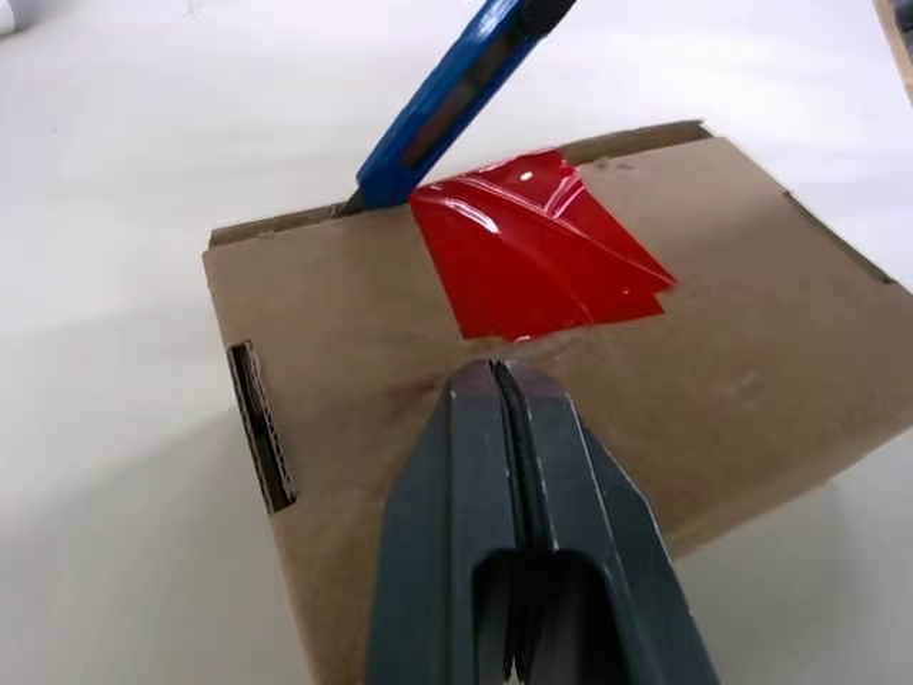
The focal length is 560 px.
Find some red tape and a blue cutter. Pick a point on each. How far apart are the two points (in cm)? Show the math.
Red tape: at (534, 260), depth ≈ 12.6 cm
Blue cutter: at (502, 34), depth ≈ 12.3 cm
Gap in the image plane ≈ 5.0 cm
Depth gap = 12.6 - 12.3 = 0.3 cm
Straight-line distance = √(gap in the image plane² + depth gap²) = √(5.0² + 0.3²) = 5.0 cm
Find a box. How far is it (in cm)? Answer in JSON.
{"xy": [731, 400], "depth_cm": 10.5}
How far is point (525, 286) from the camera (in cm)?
12.1
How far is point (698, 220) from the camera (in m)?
0.135
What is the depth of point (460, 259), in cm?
12.5
